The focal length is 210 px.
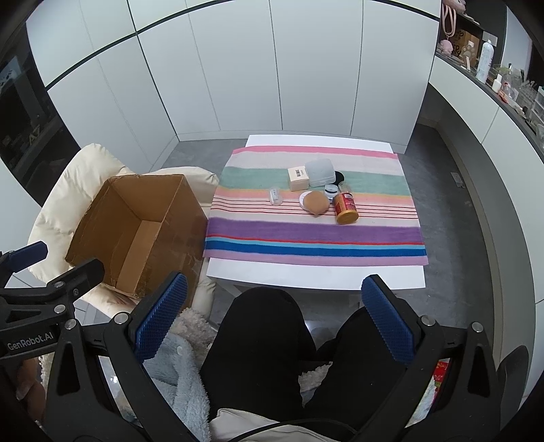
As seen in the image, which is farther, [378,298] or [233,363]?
[233,363]

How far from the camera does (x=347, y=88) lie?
3.468ft

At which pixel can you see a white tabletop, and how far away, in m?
(316,277), 0.468 m

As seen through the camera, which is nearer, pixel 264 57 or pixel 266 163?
pixel 266 163

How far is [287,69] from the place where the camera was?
1023 millimetres

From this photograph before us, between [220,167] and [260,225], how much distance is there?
0.982 metres

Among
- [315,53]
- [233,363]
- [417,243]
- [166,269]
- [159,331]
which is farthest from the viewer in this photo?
[315,53]

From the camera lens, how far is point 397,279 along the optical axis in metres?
0.434

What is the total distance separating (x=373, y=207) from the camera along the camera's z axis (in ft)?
1.803

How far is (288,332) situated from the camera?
1.122ft

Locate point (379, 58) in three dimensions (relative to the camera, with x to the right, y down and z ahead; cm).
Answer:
(61.6, -90.5, 82.1)

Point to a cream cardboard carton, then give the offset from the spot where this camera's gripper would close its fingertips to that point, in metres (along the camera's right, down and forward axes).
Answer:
[298,178], offset (0.073, -0.144, 0.450)

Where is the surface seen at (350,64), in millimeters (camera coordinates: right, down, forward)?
(450, -882, 911)

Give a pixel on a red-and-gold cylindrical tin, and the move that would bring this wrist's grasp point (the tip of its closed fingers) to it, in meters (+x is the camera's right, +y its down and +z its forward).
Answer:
(346, 207), offset (0.182, -0.060, 0.367)

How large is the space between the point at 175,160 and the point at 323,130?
45.75 inches

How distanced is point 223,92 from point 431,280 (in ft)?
5.570

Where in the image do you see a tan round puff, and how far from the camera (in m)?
[317, 202], 0.536 m

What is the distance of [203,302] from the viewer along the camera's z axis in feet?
1.667

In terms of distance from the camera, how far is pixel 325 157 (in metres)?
0.674

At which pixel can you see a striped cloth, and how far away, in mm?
(312, 234), 527 mm

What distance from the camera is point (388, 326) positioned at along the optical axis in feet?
0.255

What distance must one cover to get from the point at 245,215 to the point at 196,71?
1.163 meters
